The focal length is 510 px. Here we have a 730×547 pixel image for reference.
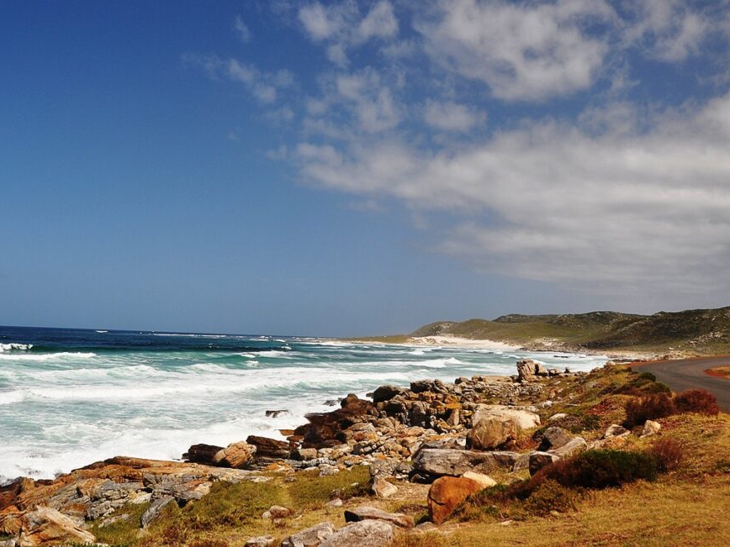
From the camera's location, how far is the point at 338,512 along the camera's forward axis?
1231 centimetres

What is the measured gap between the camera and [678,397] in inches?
693

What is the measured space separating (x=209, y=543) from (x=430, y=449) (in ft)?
20.6

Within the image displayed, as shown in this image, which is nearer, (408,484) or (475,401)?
(408,484)

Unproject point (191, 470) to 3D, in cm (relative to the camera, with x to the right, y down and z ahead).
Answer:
(-640, 727, 1871)

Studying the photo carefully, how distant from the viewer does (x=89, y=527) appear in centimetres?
1352

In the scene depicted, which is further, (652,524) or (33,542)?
(33,542)

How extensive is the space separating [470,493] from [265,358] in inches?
2619

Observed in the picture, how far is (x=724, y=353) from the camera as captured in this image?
78141mm

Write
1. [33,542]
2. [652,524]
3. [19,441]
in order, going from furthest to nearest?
[19,441], [33,542], [652,524]

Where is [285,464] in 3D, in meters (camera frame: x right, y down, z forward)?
(-3.28, 7.91, 20.96)

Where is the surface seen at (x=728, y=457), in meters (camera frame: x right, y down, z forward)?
(7.66, 3.89, 10.63)

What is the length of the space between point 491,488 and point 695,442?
5.50m

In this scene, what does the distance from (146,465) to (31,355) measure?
5549 cm

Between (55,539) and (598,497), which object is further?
(55,539)

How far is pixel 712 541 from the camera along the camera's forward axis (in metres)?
6.73

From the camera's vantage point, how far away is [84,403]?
3172 cm

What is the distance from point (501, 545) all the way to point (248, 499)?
8435 millimetres

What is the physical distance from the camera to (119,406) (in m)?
31.6

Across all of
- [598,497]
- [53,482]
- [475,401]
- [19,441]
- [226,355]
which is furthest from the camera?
[226,355]

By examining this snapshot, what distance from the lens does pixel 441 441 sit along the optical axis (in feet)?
68.3

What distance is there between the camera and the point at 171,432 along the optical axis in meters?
25.4

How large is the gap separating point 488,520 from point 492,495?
1.06 metres
